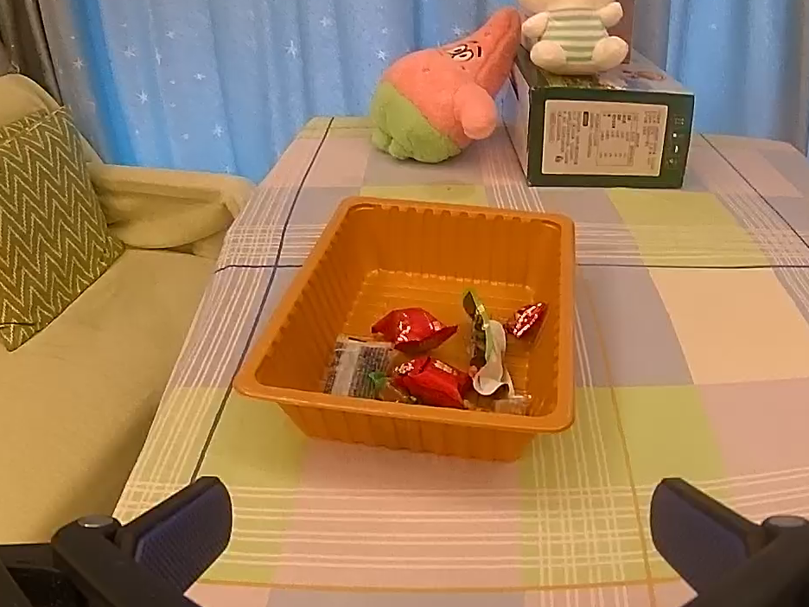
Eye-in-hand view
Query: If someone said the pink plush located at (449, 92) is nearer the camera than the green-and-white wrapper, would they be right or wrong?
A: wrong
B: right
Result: A
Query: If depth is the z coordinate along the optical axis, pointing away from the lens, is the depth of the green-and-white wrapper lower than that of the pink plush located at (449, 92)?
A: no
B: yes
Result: B
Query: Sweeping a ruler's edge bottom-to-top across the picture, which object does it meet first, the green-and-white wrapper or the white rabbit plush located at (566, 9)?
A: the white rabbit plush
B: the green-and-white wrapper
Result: B
